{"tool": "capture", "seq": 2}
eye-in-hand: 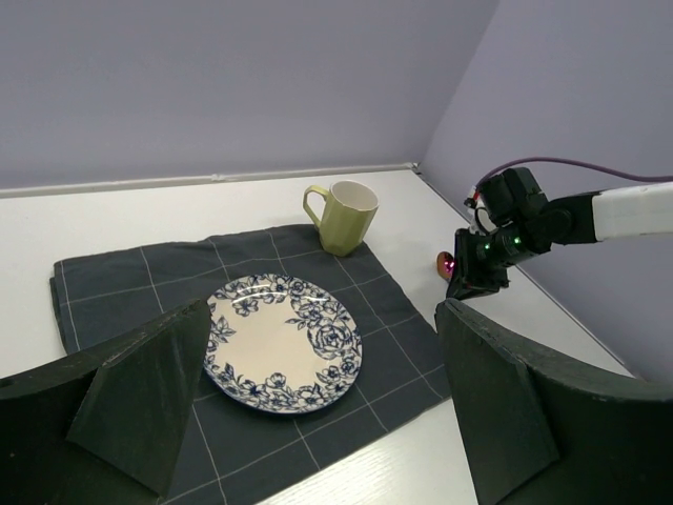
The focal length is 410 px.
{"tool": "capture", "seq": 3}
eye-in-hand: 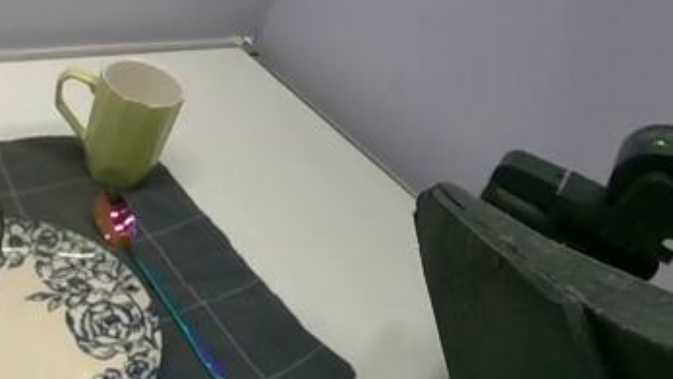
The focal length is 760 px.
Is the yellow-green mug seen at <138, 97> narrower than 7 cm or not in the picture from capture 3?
No.
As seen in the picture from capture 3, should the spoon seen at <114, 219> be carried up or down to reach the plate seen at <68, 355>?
Down.
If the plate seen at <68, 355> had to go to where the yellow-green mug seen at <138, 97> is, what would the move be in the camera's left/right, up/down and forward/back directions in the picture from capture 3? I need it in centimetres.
Right 2.7 cm, up 19.4 cm, forward 18.2 cm.
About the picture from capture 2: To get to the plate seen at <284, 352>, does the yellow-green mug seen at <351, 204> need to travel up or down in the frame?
Down.
